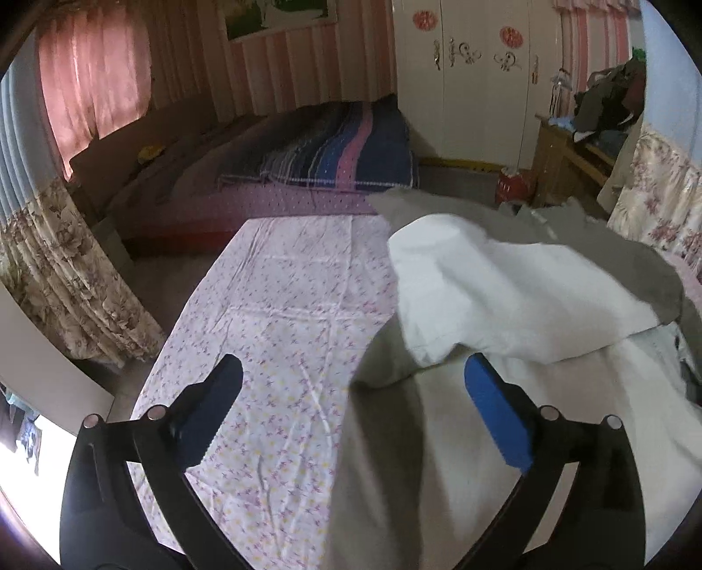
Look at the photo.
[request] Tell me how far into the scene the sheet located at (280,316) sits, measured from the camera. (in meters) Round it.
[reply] It's about 0.28 m away.
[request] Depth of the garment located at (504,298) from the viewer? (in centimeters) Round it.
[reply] Approximately 19 cm.
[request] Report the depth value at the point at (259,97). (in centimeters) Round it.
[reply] Its depth is about 245 cm.
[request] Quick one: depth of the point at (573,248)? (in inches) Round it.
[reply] 11 in or so.
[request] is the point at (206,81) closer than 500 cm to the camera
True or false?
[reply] True
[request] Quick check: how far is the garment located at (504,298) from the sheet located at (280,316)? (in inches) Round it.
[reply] About 8 in, straight-line.
